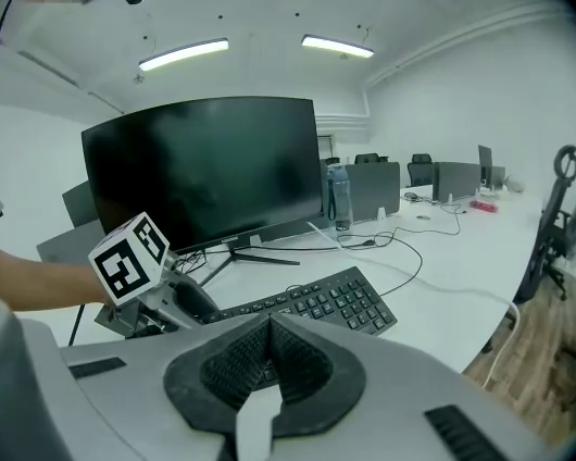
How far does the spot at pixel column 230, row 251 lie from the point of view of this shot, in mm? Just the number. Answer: 509
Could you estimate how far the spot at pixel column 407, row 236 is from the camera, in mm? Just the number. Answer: 530
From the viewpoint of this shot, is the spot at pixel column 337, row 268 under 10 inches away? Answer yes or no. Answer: No
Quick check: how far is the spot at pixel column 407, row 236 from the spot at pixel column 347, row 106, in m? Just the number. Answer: 3.994
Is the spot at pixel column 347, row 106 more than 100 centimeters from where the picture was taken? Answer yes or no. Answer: Yes
